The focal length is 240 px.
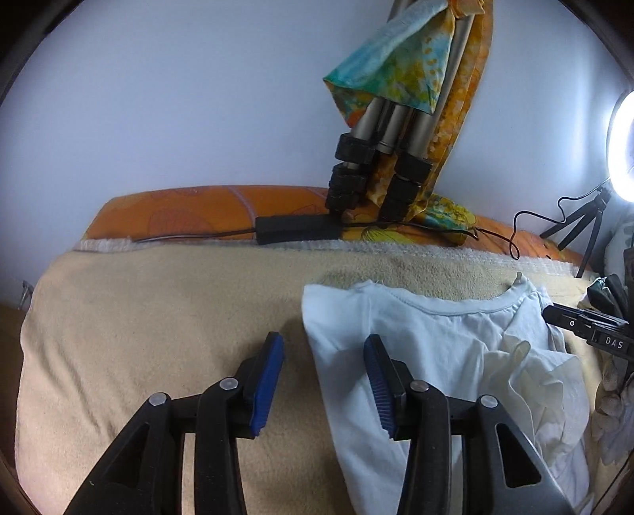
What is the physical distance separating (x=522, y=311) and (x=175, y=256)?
0.29m

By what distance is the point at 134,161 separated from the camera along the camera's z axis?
183 mm

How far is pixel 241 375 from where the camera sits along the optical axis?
8.2 cm

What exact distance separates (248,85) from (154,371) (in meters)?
0.22

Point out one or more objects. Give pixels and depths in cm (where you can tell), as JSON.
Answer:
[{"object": "wall", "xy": [178, 98], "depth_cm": 14.9}, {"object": "ring lamp", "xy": [624, 147]}]

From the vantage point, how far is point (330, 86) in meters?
0.12

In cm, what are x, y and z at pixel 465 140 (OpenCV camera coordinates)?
(16.6, -15.1, 20.9)

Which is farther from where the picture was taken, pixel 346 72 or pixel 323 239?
pixel 323 239

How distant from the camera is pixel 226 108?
0.17 m

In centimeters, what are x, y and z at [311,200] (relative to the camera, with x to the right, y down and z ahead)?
(-0.8, -7.1, 22.7)

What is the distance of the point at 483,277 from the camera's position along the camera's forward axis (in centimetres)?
19.8

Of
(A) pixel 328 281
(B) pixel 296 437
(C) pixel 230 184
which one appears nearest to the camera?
(B) pixel 296 437

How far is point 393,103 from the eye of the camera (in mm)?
135

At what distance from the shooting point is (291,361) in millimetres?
120

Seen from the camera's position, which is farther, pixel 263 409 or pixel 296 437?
pixel 296 437

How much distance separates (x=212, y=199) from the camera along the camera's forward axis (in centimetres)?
20.8

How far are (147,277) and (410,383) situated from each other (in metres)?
0.16

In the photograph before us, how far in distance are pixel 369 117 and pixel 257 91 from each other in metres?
0.10
